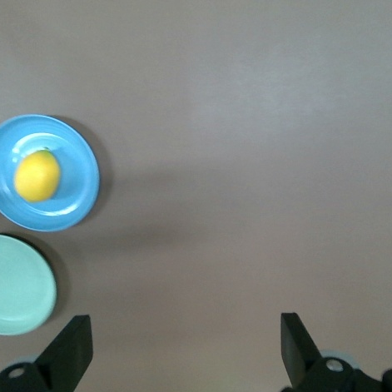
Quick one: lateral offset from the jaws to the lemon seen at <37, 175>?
My estimate is 25.5 centimeters left.
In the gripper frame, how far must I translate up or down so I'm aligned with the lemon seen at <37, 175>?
Estimate: 6.1 centimeters up.
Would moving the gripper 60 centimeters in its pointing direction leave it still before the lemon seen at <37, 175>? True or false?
False
